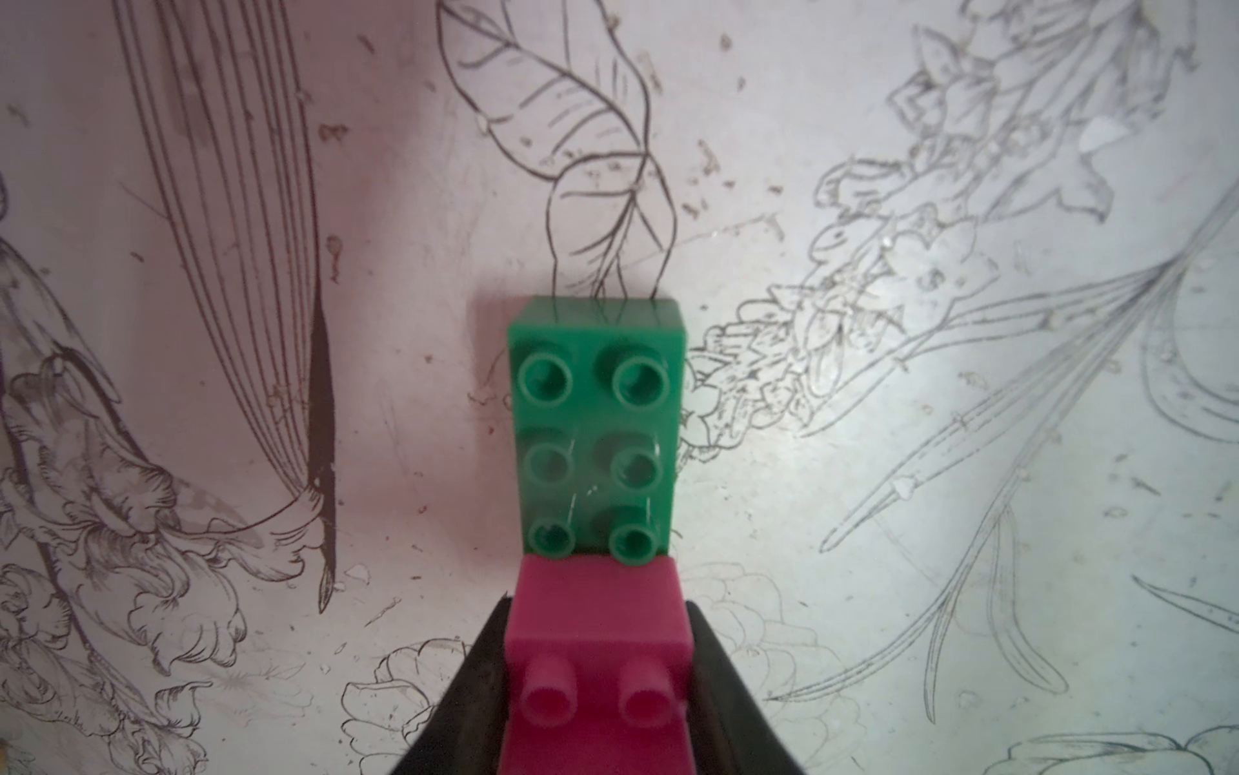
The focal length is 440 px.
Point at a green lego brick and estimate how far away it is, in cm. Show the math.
Location: (595, 353)
Opposite edges: (514, 429), (678, 433)
Span in the image = sqrt((678 - 514)^2 + (433 - 429)^2) = 164 px
Real span: about 3.1 cm
Distance = focal length * real span / span in the image = 440 * 3.1 / 164 = 8.3 cm
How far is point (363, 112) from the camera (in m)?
0.083
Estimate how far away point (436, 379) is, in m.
0.103
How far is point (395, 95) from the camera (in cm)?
8.1
